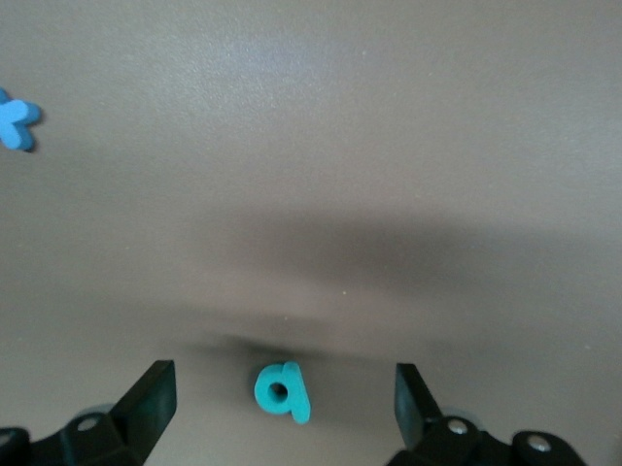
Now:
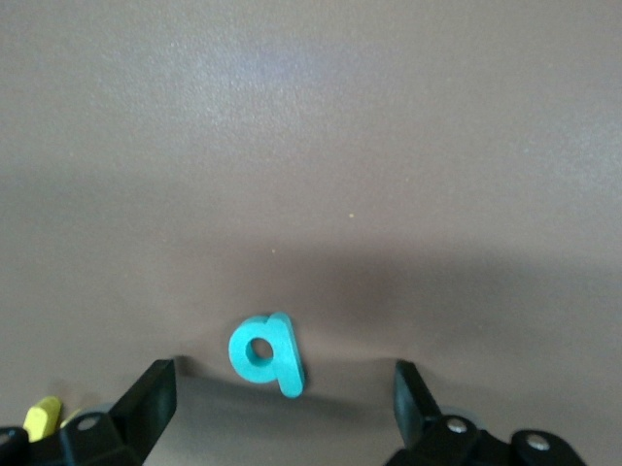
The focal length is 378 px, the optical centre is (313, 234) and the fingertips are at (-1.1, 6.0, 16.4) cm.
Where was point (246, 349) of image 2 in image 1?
[268, 391]
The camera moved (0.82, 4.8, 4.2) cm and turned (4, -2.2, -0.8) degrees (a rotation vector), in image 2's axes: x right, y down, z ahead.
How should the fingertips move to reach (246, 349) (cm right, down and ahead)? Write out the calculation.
Same point in image 1: (268, 391)
Lens distortion: small
Corrected for the turn = (268, 391) rotated by (-4, 2.2, 0.8) degrees = (279, 422)
Disparity in y = 422 - 349 = 73 px
Pixels from centre = 422 - 234 = 188 px
Depth = (focal length * move down - pixels from centre * move ahead) / disparity = (378 * 4.8 - 188 * 4.2) / 73 = (1814.4 - 789.6) / 73 = 1024.8 / 73 = 14.0 cm
Right of the camera = (x - centre x) * depth / focal length = (246 - 313) * 14.0 / 378 = -2.5 cm
Down from the camera = (y - centre y) * depth / focal length = (349 - 234) * 14.0 / 378 = 4.3 cm
From the fingertips = (right, down, depth) - fingertips = (-2.5, 4.3, 14.0) - (-1.1, 6.0, 16.4) = (-1.4, -1.7, -2.4) cm
Between the fingers? no
